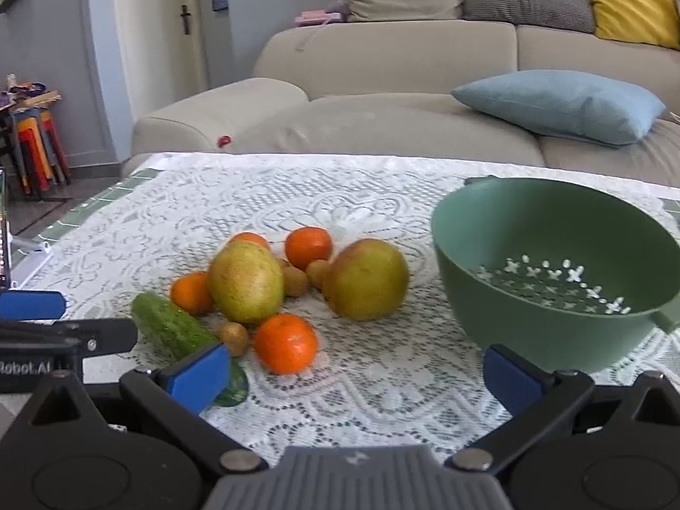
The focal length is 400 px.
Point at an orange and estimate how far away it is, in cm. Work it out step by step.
Position in the image: (285, 345)
Edges: (266, 320), (306, 367)
Size in pixels = sqrt((306 - 266)^2 + (367 - 320)^2) = 62 px
Real size: about 4.2 cm
Depth = focal length * real size / size in pixels = 400 * 4.2 / 62 = 27.1 cm
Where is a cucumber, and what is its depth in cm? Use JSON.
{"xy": [169, 326], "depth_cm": 26.2}
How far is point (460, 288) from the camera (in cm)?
23.3
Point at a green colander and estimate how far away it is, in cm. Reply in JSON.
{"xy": [560, 272], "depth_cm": 33.8}
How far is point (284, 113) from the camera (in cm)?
104.8
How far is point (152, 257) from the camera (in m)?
0.427
